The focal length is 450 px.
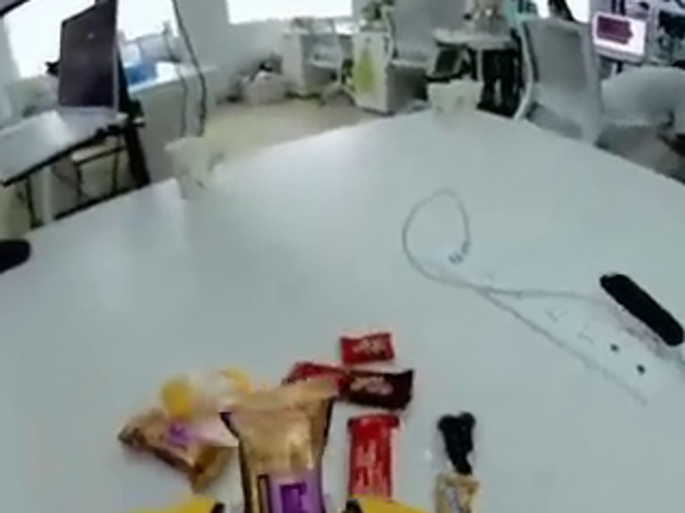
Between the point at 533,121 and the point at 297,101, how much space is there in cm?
327.2

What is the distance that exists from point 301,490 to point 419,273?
36.8 centimetres

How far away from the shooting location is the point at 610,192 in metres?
0.657

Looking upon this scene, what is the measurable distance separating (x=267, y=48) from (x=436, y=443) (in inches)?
204.84

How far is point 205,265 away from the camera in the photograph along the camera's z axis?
0.498m

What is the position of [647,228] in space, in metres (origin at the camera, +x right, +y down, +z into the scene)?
(0.444, -0.049, 0.552)

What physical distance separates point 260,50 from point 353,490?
17.081 feet

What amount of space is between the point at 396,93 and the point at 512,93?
104.4 centimetres

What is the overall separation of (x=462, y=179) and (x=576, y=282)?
0.939ft

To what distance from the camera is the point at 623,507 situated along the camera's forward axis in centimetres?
22.9

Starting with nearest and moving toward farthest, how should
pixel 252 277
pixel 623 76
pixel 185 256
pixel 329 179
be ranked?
pixel 252 277
pixel 185 256
pixel 329 179
pixel 623 76

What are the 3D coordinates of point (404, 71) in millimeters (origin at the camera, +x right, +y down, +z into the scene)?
(559, -1580, 3658)

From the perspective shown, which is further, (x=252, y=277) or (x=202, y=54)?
(x=202, y=54)

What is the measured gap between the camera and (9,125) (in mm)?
1964

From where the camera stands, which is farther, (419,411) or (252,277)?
(252,277)

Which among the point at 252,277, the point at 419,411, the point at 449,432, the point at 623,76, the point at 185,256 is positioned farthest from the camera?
the point at 623,76

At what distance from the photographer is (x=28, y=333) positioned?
39.9 centimetres

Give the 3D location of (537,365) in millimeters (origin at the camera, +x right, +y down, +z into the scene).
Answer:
(166, 88, 350)

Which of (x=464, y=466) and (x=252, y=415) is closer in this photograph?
(x=252, y=415)

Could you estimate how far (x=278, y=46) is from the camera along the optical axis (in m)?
4.819

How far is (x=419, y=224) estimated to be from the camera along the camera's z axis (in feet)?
1.850

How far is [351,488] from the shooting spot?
0.839 feet

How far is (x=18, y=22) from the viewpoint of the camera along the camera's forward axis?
2.997m
